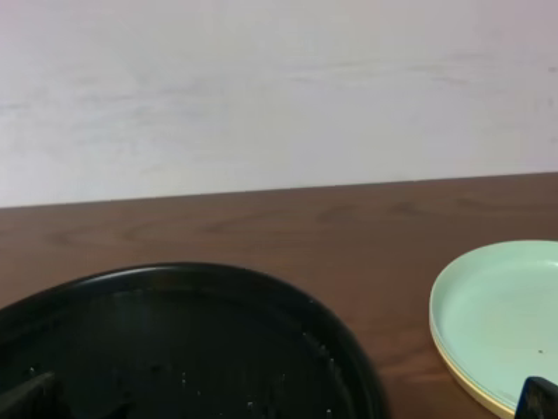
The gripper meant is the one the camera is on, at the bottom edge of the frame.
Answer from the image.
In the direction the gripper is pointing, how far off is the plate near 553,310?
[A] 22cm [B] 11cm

A

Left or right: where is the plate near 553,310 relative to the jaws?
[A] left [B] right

B

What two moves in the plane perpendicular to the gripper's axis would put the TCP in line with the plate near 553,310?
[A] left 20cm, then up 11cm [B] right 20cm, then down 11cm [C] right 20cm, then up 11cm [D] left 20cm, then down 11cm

B

